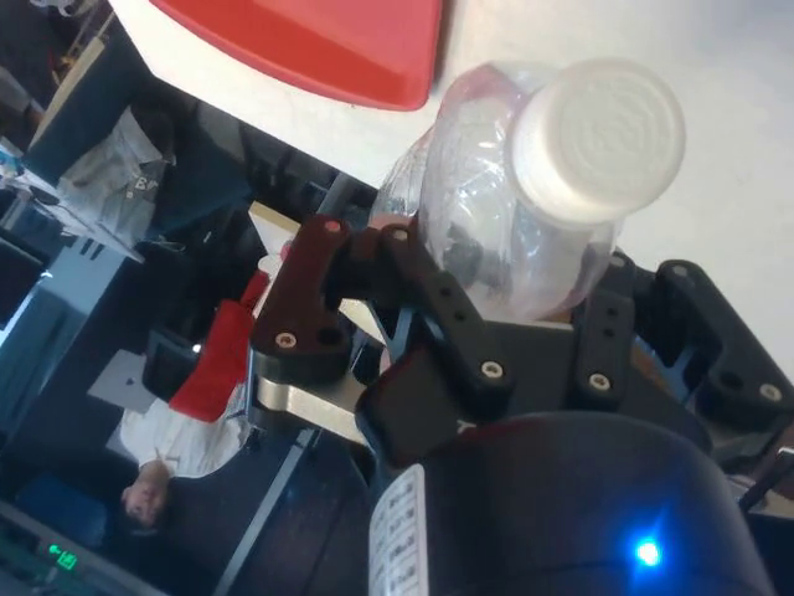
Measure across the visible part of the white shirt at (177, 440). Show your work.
True size ~ 48.5 cm
Edge pixels: (121, 427), (234, 454)
Size in the image = sqrt((234 - 121)**2 + (454 - 427)**2) = 116 px
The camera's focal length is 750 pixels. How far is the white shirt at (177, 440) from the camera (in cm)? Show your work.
Distance = focal length * true size / size in the image = 750 * 48.5 / 116 = 313.6 cm
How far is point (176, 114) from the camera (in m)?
2.110
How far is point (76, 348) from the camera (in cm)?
453.0
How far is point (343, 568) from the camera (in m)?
4.905
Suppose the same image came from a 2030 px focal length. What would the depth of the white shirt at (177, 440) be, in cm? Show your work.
Distance = focal length * true size / size in the image = 2030 * 48.5 / 116 = 848.8 cm
